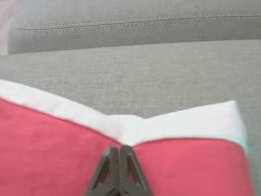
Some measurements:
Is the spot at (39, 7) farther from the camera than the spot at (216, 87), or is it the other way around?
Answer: spot at (39, 7)
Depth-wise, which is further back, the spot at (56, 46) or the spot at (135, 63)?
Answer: spot at (56, 46)
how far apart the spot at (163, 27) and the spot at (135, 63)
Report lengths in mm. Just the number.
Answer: 199
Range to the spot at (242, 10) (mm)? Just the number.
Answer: 382
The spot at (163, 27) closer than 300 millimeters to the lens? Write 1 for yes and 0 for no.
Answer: 0
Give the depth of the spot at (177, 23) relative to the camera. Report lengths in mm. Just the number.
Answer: 386
